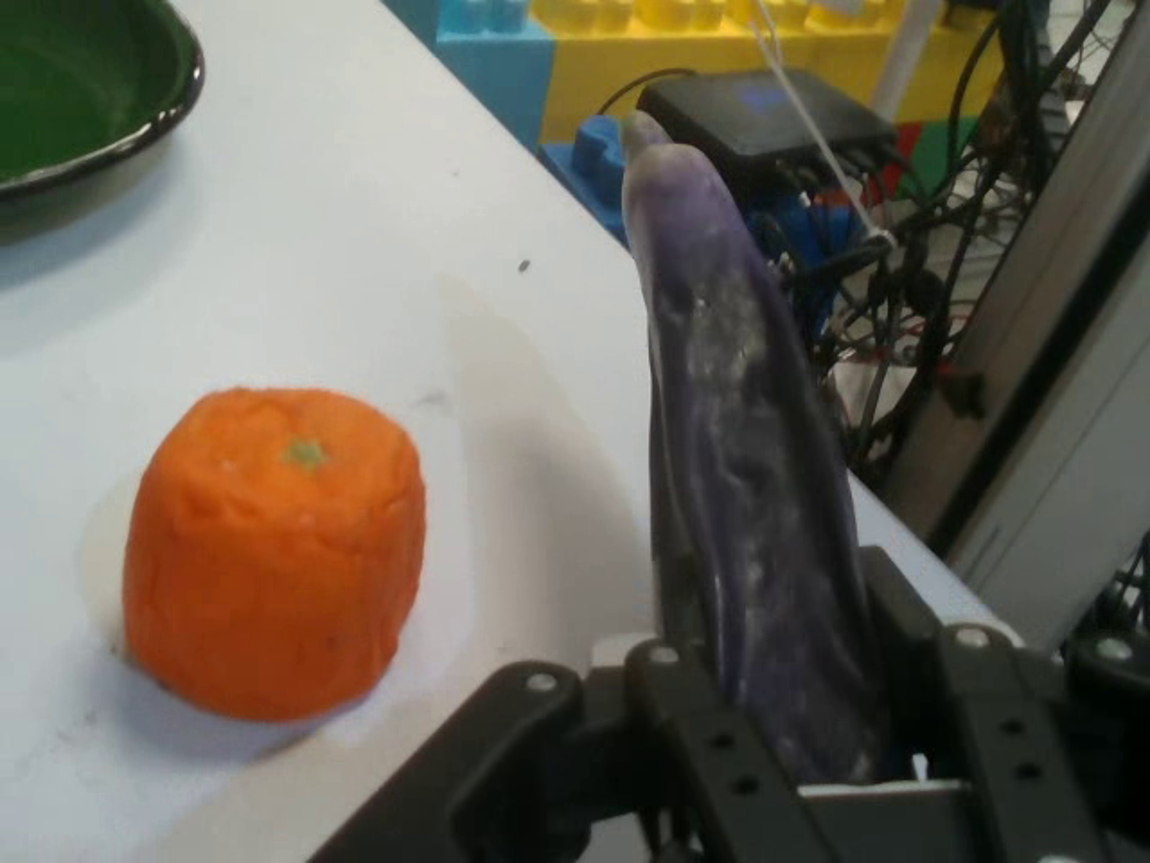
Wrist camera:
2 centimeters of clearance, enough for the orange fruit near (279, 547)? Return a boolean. False
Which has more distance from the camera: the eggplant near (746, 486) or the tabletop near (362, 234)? The tabletop sits farther back.
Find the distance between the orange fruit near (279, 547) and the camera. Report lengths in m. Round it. Maybe 0.20 meters.
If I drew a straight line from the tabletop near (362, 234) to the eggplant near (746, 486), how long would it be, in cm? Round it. Close to 24 centimeters.
